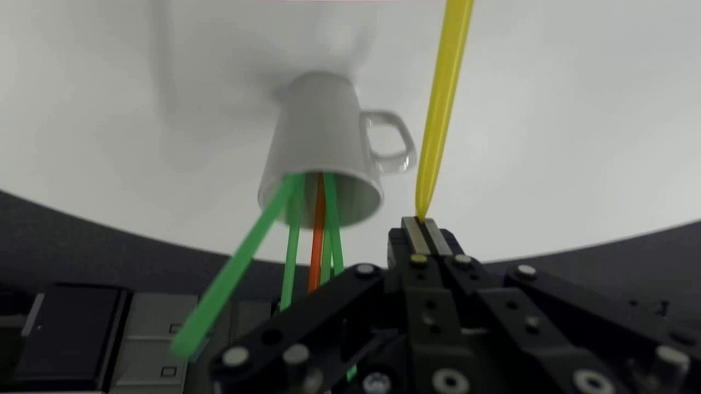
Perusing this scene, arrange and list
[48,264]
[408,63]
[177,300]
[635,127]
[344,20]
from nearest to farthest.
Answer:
[344,20], [408,63], [635,127], [48,264], [177,300]

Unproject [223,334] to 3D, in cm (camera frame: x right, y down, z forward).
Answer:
(-98.7, 112.3, 305.5)

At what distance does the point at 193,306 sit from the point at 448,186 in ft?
9.538

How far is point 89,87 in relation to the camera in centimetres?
30.2

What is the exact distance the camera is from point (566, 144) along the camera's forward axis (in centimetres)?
39.2

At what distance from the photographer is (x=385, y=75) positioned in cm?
30.5

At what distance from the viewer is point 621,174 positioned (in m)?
0.442

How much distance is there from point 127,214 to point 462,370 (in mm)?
498

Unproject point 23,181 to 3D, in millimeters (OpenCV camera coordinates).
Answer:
(-349, -16, 407)

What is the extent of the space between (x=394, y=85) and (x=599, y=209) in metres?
0.385

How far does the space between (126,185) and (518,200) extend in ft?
1.553

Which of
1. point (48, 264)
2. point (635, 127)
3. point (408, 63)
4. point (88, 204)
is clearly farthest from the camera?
point (48, 264)

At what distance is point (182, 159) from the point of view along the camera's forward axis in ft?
1.266

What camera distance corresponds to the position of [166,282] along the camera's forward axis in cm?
268.4

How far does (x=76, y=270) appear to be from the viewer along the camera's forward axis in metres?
2.419

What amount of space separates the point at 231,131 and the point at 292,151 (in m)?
0.134

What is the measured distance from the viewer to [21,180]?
40.5cm

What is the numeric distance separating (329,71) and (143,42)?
0.137 meters

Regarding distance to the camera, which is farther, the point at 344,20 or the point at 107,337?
the point at 107,337

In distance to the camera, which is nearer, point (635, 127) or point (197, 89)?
point (197, 89)

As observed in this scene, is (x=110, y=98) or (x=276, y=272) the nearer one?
(x=110, y=98)

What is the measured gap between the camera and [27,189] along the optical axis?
41.9 centimetres

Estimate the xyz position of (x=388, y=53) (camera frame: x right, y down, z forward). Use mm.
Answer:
(33, -110, 287)
